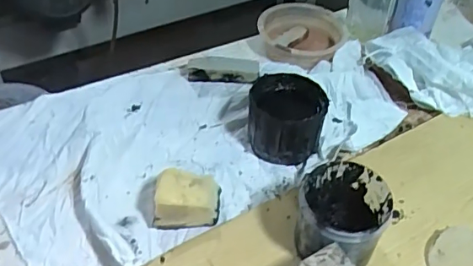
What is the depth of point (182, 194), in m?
0.489
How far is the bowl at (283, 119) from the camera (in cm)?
58.2
